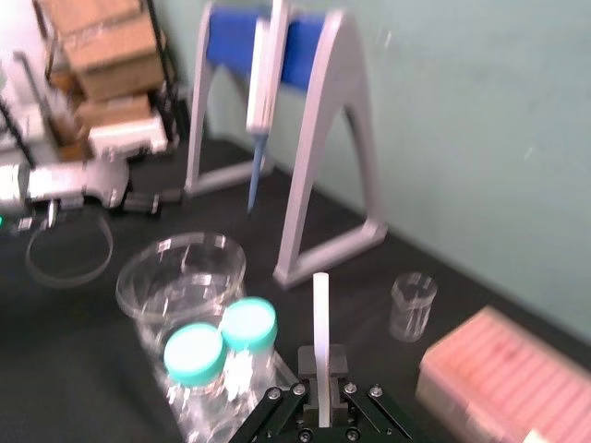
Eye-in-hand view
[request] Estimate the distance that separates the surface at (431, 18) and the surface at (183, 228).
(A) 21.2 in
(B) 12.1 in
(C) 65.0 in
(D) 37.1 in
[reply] A
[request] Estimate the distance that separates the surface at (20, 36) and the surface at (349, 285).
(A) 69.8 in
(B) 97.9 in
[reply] B
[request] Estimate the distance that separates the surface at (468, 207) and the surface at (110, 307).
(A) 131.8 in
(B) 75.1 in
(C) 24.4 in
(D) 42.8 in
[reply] C
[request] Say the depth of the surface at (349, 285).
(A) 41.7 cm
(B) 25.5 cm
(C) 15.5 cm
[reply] A
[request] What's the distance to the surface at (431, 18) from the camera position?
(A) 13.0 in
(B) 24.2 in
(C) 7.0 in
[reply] B
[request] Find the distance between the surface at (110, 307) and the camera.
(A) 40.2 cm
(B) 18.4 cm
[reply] A
